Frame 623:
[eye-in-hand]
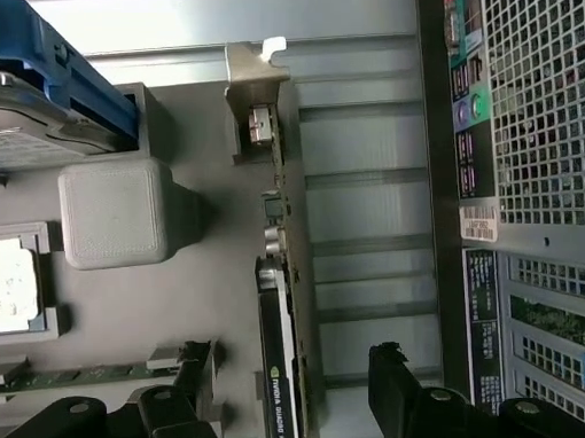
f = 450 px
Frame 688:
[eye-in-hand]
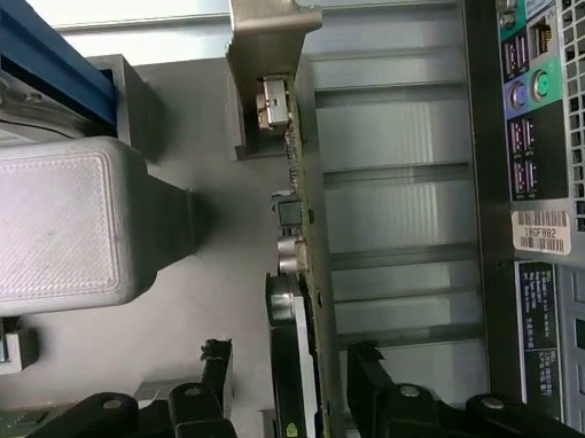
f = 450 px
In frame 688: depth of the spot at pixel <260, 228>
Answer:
roughly 21.6 cm
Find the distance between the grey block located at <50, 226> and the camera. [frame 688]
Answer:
roughly 7.1 cm
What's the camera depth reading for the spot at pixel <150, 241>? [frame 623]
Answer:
roughly 11.7 cm
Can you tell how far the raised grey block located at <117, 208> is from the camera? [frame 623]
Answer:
roughly 11.6 cm
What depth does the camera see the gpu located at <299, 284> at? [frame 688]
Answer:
roughly 14.3 cm
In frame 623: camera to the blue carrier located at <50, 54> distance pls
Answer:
roughly 12.0 cm
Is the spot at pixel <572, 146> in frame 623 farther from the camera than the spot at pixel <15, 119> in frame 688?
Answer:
yes
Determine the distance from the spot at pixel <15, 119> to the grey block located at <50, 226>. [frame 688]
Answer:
roughly 7.5 cm
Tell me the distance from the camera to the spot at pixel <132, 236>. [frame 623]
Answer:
roughly 11.6 cm
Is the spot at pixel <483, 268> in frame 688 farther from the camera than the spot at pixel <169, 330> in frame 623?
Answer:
no
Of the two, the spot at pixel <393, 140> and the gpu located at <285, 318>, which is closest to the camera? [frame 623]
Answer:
the gpu located at <285, 318>
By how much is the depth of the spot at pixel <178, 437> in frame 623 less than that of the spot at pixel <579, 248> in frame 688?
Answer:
8.7 cm
